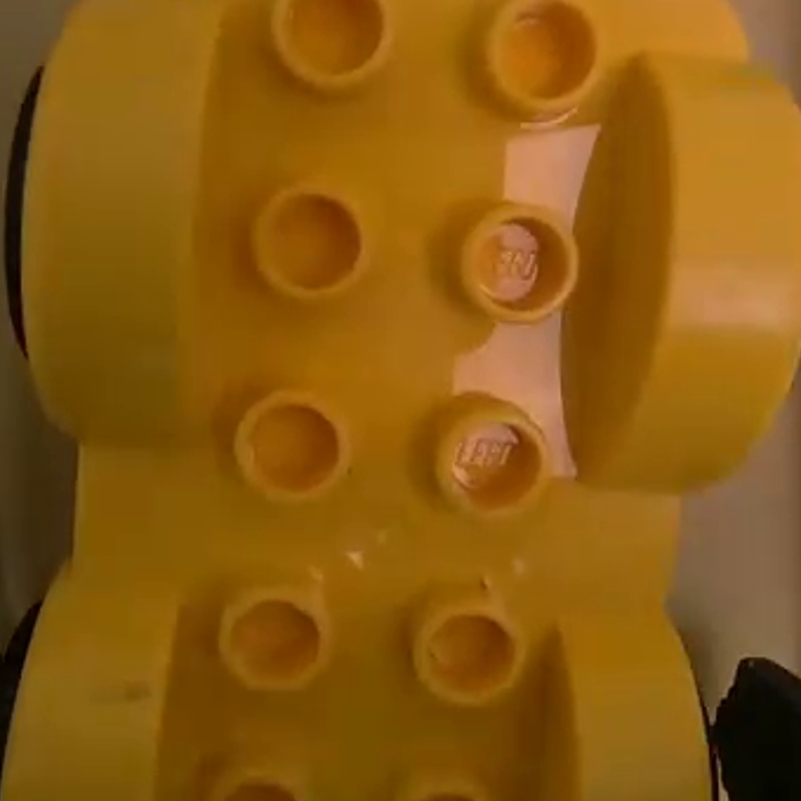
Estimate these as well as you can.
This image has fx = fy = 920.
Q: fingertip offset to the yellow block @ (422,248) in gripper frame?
right: 0.4 centimetres / up: 5.0 centimetres / back: 0.0 centimetres

